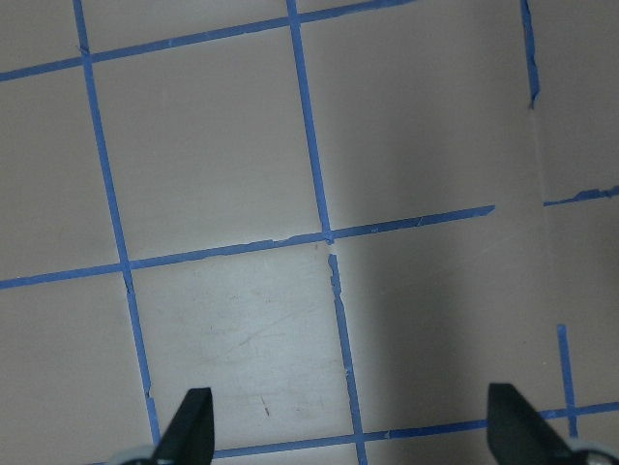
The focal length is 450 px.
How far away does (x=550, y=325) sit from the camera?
499mm

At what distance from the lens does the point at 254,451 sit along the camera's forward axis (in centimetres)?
53.3

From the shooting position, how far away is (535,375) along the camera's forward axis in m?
0.50

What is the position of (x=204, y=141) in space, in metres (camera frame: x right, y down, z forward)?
(-0.122, -0.105, 0.509)

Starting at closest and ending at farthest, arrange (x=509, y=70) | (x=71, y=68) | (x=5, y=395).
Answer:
(x=509, y=70) → (x=71, y=68) → (x=5, y=395)

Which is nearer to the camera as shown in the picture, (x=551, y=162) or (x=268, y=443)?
(x=551, y=162)

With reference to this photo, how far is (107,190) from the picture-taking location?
1.709ft

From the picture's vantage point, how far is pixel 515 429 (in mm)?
125

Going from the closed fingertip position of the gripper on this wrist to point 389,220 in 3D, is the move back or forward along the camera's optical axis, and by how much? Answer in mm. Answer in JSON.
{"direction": "forward", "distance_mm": 342}

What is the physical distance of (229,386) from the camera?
52.9 centimetres

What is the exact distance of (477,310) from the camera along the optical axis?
1.650 feet

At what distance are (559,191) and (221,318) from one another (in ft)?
1.32

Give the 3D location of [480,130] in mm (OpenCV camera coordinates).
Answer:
(183, -113, 488)

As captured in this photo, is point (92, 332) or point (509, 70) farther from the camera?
point (92, 332)

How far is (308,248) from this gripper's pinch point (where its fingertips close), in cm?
35.3

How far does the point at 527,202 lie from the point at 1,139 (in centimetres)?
60.6

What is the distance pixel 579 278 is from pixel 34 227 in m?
0.63

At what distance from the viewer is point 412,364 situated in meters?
0.51

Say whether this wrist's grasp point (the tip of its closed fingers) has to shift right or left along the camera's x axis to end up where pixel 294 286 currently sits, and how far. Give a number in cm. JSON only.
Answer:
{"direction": "left", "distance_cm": 3.3}

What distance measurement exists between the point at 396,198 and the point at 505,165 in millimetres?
123

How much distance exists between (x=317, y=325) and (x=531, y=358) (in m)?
0.24

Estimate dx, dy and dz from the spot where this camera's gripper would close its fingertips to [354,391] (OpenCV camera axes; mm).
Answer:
(36, 125, 359)

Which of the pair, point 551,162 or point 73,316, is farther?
point 73,316

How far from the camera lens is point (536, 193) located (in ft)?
1.60

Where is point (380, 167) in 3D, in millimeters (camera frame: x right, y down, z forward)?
(76, -74, 498)

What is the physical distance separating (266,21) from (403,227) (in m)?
0.27

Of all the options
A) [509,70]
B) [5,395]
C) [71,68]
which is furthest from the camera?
[5,395]
